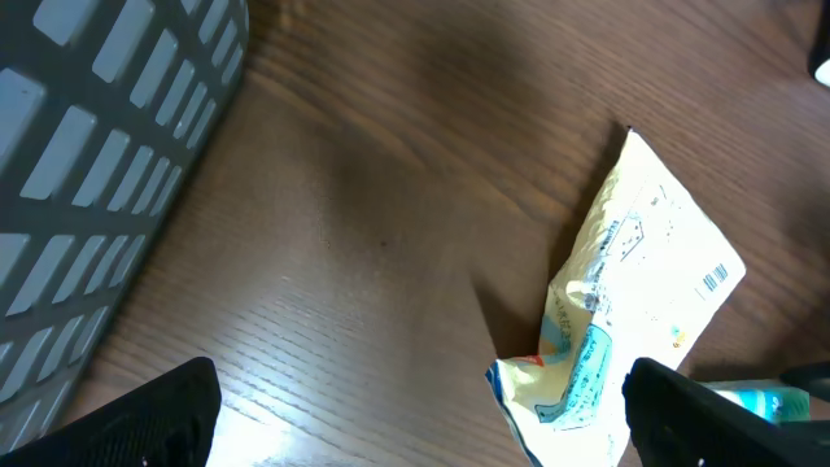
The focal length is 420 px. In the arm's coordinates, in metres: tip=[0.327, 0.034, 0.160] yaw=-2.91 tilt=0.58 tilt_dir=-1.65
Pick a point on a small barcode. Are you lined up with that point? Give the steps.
Small barcode: at (717, 278)
Where the gripper would land: (362, 312)
Error right in the image ~ 0.221 m
Error up in the image ~ 0.023 m
Image right, in the arm's axes = (cos(yaw), sin(yaw)) = (cos(-2.91), sin(-2.91)) = (-0.973, -0.230)
Image up, in the arm's axes = (-sin(yaw), cos(yaw)) = (0.230, -0.973)
Move = error right * image right + error up * image up = 0.221 * (-0.973, -0.230) + 0.023 * (0.230, -0.973) = (-0.210, -0.073) m
Goal = tip + move = (0.327, 0.034) + (-0.210, -0.073) = (0.117, -0.039) m
Length of the move = sqrt((-0.210)**2 + (-0.073)**2) = 0.222 m
Lined up (within 0.02 m)? 0.222 >= 0.02, so no
